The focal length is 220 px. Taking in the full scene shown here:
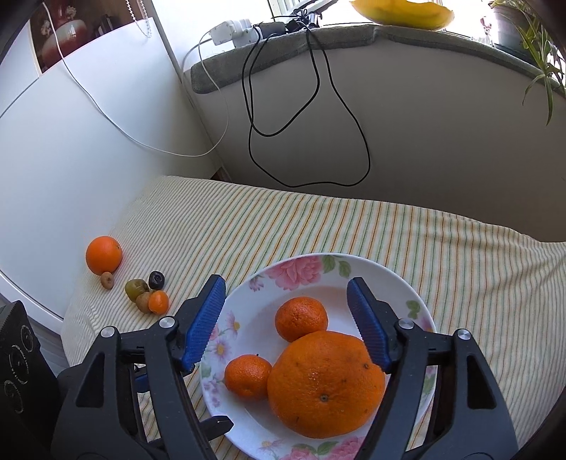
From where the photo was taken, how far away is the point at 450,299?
14.6 cm

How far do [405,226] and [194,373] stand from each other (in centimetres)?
26.3

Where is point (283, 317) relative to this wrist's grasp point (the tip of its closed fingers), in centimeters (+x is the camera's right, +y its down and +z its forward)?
(-0.2, 3.1, 1.8)

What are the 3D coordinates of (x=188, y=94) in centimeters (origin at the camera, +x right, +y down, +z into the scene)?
(-25.1, -33.8, 45.6)

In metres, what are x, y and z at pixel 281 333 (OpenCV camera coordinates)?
(-0.003, 0.083, 0.151)

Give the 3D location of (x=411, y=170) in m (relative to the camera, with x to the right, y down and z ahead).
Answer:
(0.252, -0.105, 0.372)

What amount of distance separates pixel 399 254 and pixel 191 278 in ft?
0.758

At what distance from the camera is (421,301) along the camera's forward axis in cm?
12.8

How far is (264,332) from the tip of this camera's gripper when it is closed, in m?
0.070

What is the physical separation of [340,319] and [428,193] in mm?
368

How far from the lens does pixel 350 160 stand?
1.400 ft

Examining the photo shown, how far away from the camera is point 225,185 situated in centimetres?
33.6

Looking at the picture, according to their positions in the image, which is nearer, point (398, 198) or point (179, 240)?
point (179, 240)

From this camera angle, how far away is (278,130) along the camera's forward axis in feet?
1.442

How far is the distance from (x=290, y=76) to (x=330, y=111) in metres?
0.099

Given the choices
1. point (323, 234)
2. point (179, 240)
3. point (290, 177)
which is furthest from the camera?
point (290, 177)

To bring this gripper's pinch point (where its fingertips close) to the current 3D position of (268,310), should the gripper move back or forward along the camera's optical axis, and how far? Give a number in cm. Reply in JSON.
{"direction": "forward", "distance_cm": 4.7}

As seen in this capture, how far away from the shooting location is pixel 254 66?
328mm

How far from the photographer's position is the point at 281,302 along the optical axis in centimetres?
17.8

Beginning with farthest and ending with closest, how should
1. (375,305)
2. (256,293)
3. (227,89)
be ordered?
(227,89)
(256,293)
(375,305)

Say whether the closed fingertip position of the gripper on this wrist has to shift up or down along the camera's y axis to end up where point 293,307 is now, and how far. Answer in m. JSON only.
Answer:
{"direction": "down", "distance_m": 0.023}

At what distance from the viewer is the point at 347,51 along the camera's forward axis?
0.833 ft

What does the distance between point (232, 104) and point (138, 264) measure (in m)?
0.381

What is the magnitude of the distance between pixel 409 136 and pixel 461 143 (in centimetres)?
10.4

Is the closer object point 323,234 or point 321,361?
point 321,361

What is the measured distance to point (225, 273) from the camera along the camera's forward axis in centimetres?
23.1

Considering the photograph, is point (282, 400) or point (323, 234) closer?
point (282, 400)
